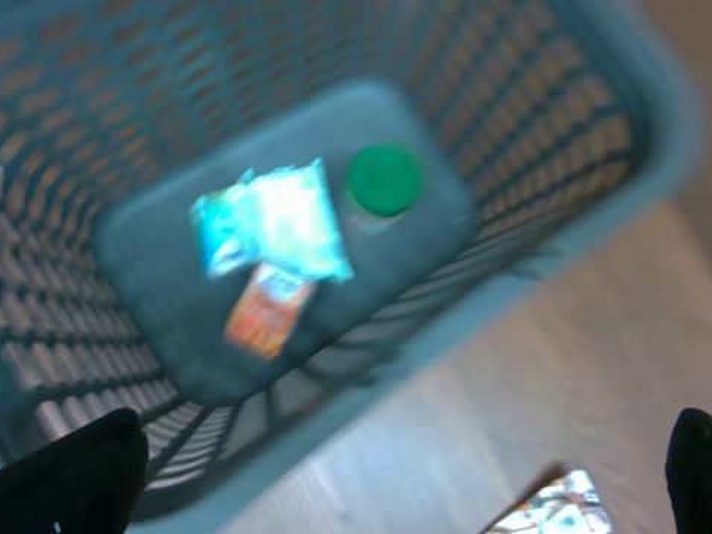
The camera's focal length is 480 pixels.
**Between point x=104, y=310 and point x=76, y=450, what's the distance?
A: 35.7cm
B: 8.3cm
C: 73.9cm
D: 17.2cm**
A

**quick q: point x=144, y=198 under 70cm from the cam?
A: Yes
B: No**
A

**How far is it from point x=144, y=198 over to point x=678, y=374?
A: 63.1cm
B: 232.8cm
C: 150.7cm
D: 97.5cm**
A

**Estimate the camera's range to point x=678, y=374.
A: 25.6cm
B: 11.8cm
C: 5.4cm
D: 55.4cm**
D

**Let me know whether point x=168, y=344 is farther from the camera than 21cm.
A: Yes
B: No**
A

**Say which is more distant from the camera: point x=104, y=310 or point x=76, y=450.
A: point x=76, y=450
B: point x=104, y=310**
B

